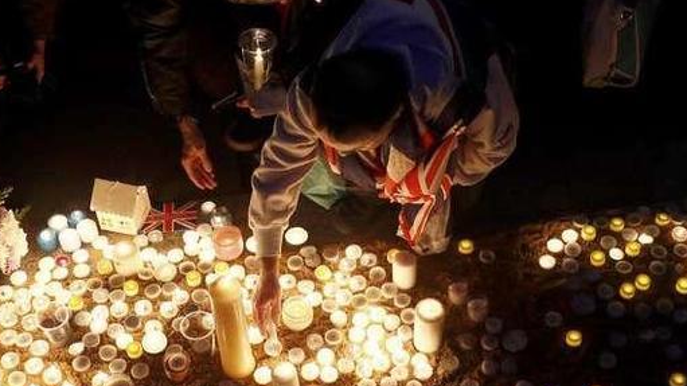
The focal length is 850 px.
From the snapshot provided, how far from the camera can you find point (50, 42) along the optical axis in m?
4.85

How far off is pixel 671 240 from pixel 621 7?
3.74 feet

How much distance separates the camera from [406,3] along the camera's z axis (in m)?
3.08

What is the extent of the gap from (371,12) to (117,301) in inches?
65.6

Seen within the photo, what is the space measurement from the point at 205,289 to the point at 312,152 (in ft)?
3.18

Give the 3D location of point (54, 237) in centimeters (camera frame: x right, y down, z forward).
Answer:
(-132, 20, 385)

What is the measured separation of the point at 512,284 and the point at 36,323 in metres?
2.09

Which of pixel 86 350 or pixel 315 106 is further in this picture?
pixel 86 350

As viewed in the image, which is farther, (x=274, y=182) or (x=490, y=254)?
(x=490, y=254)

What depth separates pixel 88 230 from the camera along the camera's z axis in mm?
3890

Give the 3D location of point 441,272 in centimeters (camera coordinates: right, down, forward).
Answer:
(45, 36, 389)

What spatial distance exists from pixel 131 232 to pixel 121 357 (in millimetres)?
587

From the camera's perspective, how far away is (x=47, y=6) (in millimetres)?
4061

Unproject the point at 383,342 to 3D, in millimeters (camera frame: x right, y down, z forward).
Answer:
(168, 625, 3584)

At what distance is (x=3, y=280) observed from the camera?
3737 mm

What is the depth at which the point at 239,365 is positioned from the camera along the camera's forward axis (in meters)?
3.40

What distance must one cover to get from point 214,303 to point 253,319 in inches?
19.6

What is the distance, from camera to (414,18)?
3.04m

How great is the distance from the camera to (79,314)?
3.64 metres

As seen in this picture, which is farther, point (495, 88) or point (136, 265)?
point (136, 265)

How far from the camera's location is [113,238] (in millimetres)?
3926
